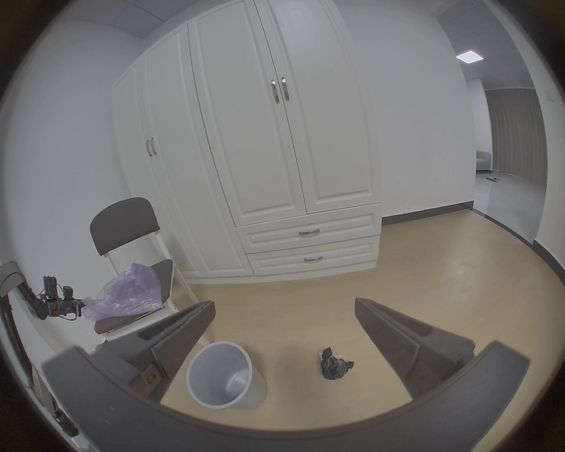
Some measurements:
Which is closest to the camera between the point at 143,262 and the point at 192,205? Tell me briefly.
Looks like the point at 192,205.
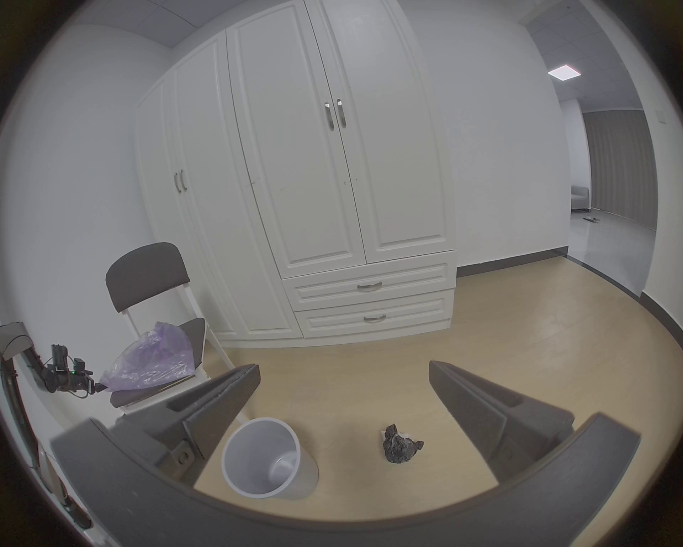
Which is closest to the camera between the point at 265,185 and the point at 324,432? Tell me briefly.
Looks like the point at 324,432.
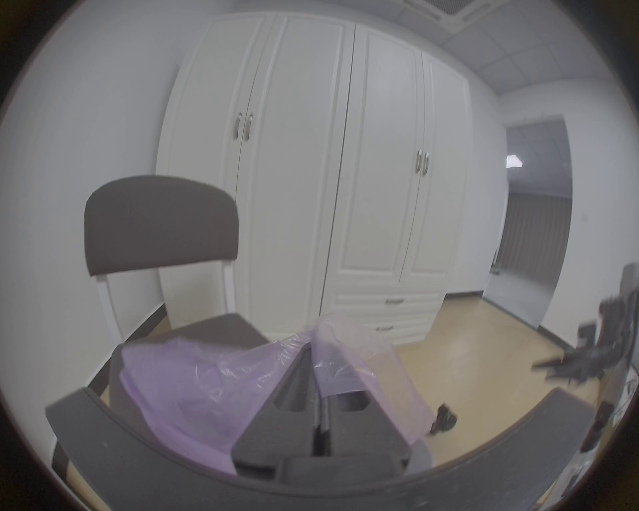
Which is closest to the camera between the point at 391,293 and the point at 453,294? Tell me briefly.
Looks like the point at 391,293.
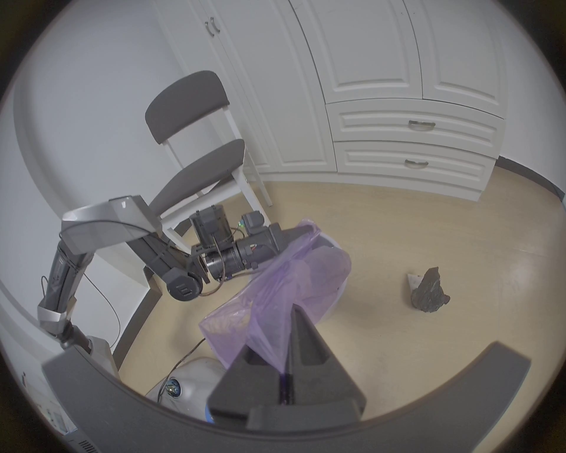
Which is closest to the camera between the point at 171,216 and the point at 383,227? Tell me briefly.
Looks like the point at 171,216.
